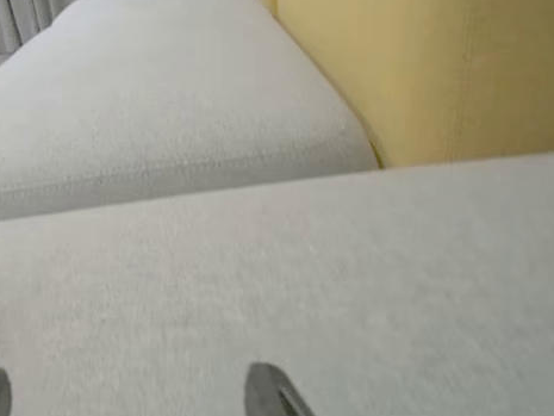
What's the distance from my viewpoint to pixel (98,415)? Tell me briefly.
Pixel (98,415) is at a depth of 19.8 centimetres.
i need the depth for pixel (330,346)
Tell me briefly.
Relative to the camera, pixel (330,346) sits at a depth of 23.3 centimetres.
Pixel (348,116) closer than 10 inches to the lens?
no
